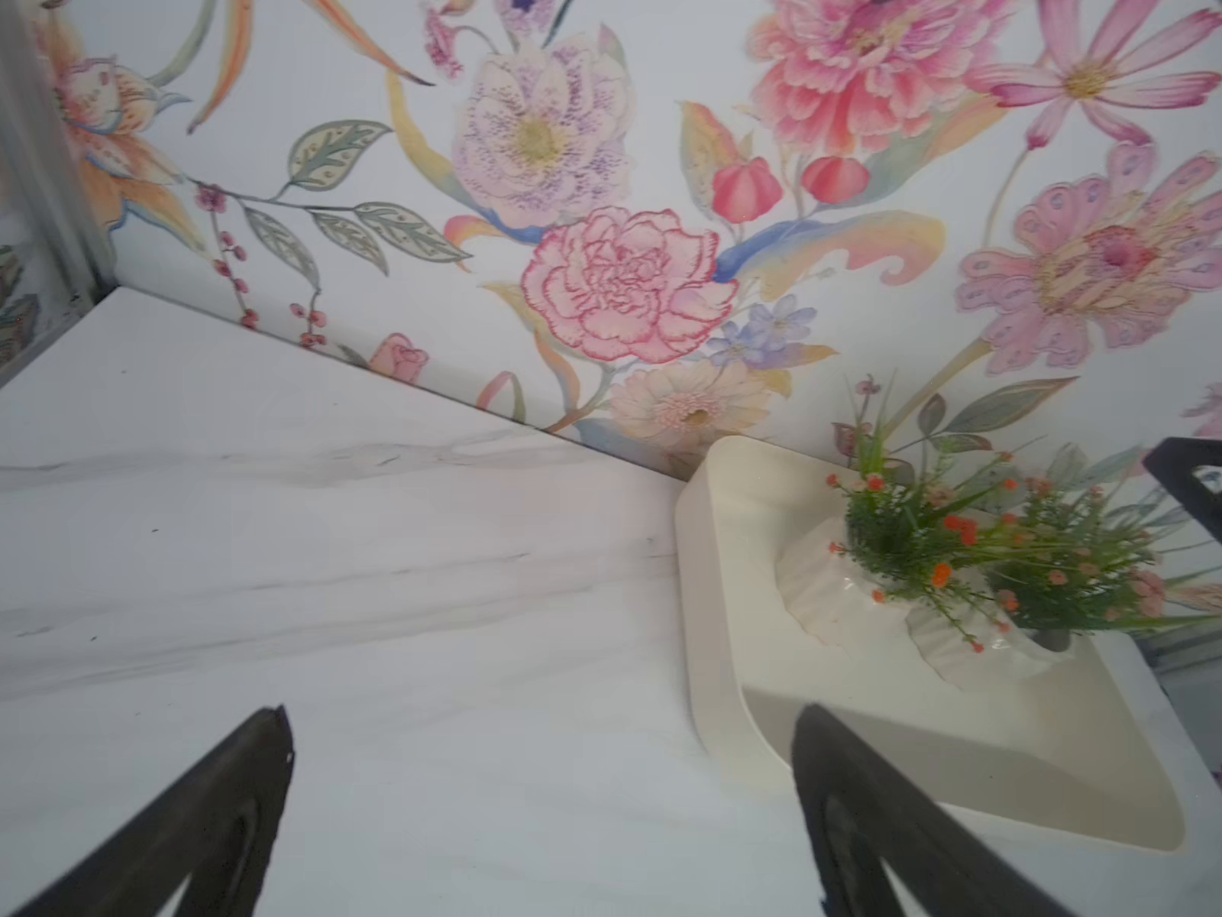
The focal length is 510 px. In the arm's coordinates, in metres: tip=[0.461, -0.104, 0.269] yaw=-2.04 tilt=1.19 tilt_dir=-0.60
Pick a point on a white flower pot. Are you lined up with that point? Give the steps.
White flower pot: pixel (826, 590)
Going straight down, the gripper lands at: (400, 850)
Offset right in the picture ≈ 0.312 m
Offset up in the picture ≈ 0.164 m
Picture right, in the arm's axes = (cos(yaw), sin(yaw)) = (cos(-2.04), sin(-2.04)) = (-0.452, -0.892)
Picture up, in the arm's axes = (-sin(yaw), cos(yaw)) = (0.892, -0.452)
Move = offset right · picture right + offset up · picture up = 0.312 · (-0.452, -0.892) + 0.164 · (0.892, -0.452) = (0.005, -0.352) m
Target = tip + move = (0.461, -0.104) + (0.005, -0.352) = (0.466, -0.456) m
Distance to move = √(0.005² + (-0.352)²) = 0.352 m
Lined up (within 0.02 m)? 0.352 ≥ 0.02, so no
